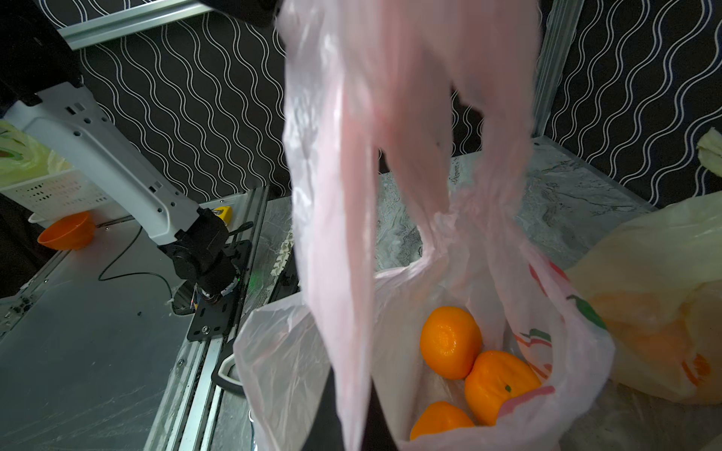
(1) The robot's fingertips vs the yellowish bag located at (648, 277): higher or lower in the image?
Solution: In the image, the robot's fingertips appear lower than the yellowish bag located at (648, 277).
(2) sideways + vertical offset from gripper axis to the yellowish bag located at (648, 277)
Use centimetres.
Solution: Shift 26.8 centimetres to the right and 5.7 centimetres down.
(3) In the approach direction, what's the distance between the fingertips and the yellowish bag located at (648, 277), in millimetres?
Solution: Something like 122 millimetres.
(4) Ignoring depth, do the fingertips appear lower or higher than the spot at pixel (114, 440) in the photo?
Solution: In the photo, the fingertips appear higher than the spot at pixel (114, 440).
